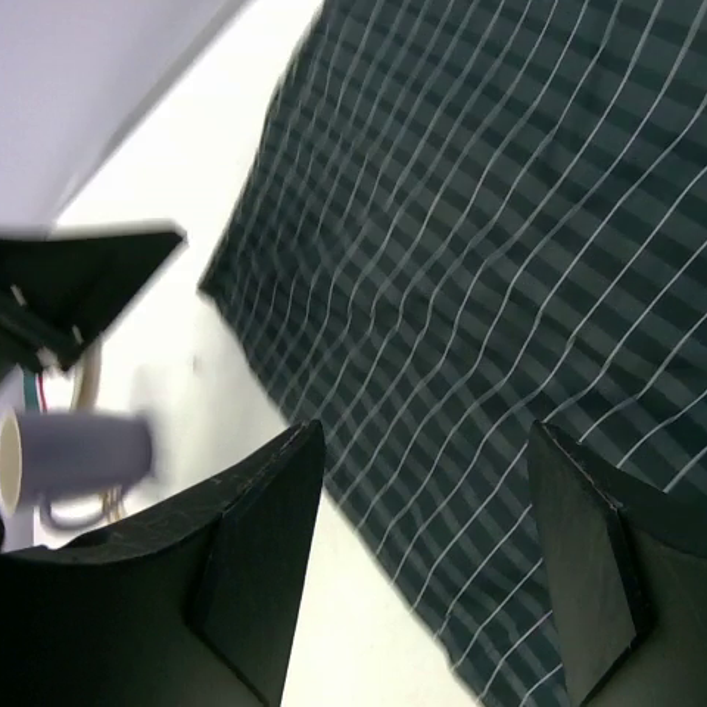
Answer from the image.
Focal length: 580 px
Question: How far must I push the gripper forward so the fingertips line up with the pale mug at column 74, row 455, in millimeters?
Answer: 155 mm

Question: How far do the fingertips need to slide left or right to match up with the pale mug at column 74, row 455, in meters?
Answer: 0.282 m to the left

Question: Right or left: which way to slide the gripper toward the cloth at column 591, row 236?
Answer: right

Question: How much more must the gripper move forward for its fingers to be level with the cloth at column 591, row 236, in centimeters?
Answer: 10.5 cm

